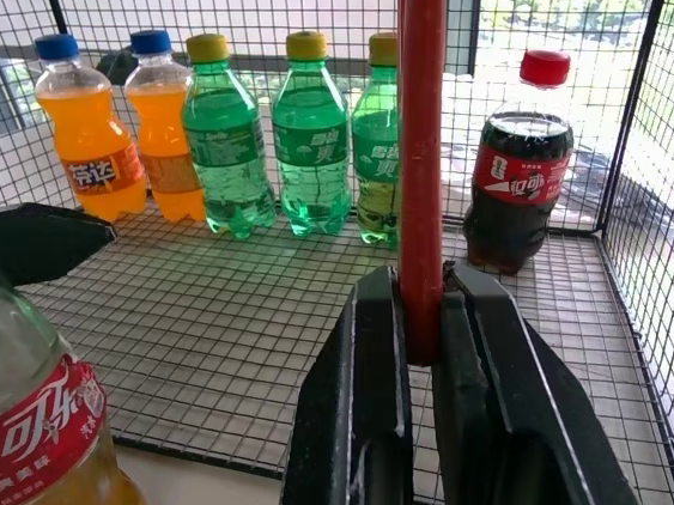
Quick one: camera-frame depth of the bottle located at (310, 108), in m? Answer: 0.350m
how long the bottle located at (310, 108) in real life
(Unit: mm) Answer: 154mm
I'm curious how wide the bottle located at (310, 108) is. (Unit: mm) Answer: 55mm
